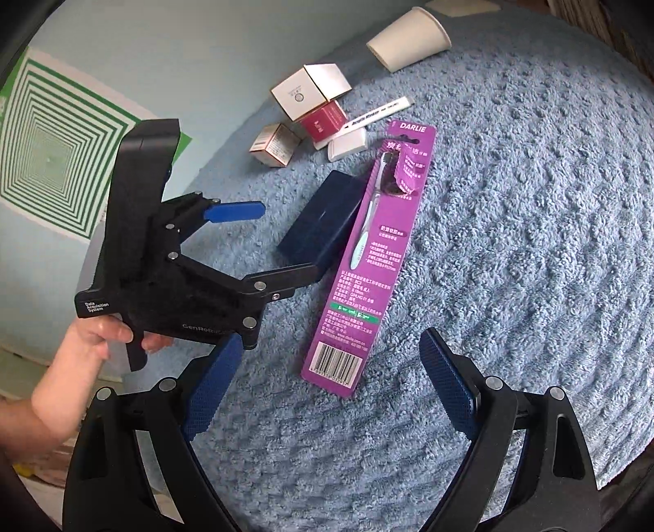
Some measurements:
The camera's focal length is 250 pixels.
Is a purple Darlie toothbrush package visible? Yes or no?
Yes.
